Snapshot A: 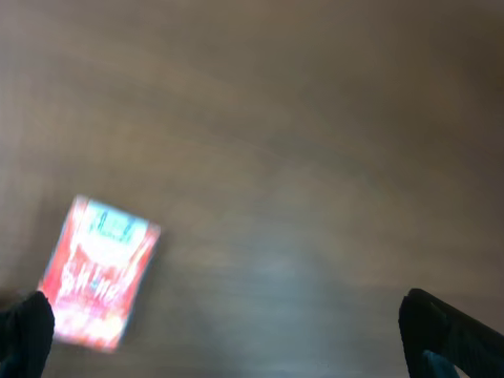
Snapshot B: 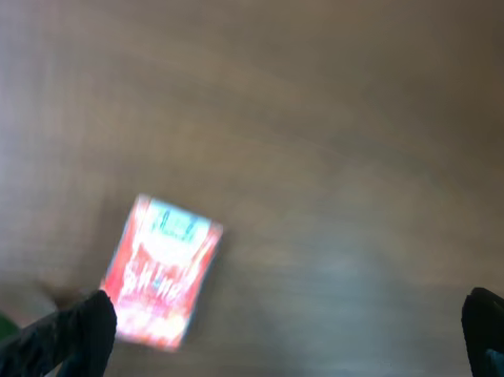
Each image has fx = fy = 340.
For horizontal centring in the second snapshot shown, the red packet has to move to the right.
